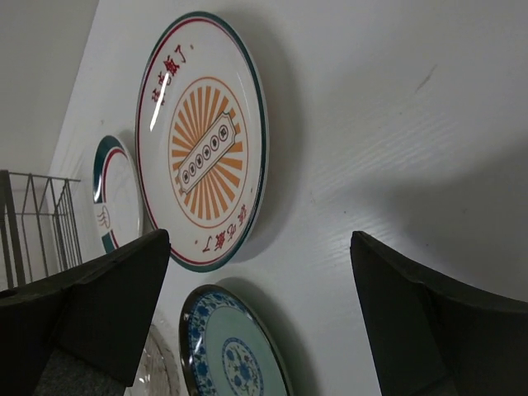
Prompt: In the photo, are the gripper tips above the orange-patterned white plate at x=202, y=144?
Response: No.

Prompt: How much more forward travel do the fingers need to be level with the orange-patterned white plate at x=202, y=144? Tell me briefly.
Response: 12.8 centimetres or so.

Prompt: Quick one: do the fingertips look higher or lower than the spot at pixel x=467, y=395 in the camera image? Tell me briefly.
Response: In the camera image, the fingertips appear higher than the spot at pixel x=467, y=395.

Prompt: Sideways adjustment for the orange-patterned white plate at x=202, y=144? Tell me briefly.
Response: It comes to 5.3 centimetres left.

